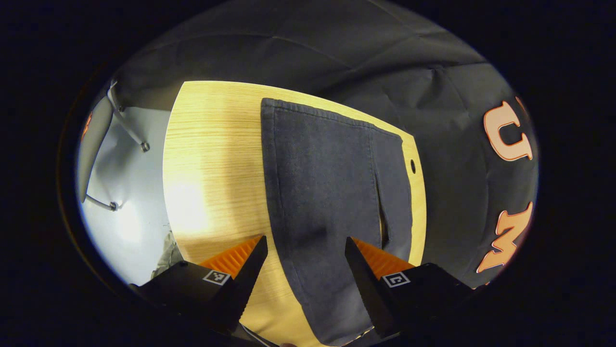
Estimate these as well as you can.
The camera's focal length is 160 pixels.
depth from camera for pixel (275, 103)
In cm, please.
It's 20.0 centimeters away.
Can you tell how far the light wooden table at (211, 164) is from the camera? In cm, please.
The camera is 14.8 centimeters from the light wooden table at (211, 164).
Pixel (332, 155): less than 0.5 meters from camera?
yes
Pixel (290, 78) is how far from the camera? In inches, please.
The camera is 20.7 inches from pixel (290, 78).
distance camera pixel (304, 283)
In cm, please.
About 18.1 centimeters.
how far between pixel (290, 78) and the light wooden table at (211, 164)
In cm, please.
Estimated: 59.3 centimeters.
